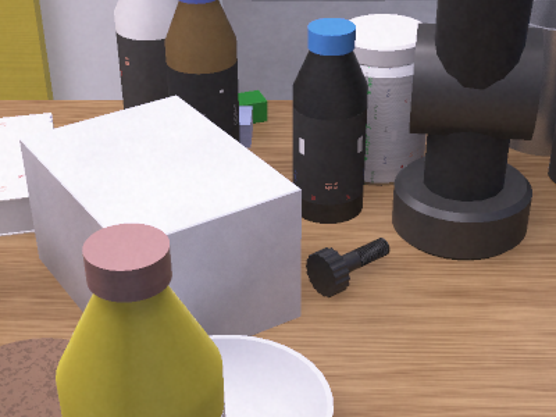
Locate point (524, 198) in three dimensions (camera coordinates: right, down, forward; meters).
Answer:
(0.156, -0.006, 0.664)

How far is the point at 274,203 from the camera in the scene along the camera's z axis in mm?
563

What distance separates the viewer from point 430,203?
65.8 cm

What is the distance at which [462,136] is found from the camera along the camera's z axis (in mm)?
638

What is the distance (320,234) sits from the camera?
2.275ft

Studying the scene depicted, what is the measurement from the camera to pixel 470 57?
595mm

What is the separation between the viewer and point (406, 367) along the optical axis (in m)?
0.575

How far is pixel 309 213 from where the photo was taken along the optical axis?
27.74 inches

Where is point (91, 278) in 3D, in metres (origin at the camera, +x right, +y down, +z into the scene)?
(-0.064, 0.024, 0.351)

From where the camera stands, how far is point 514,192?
669 mm

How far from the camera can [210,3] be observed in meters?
0.697
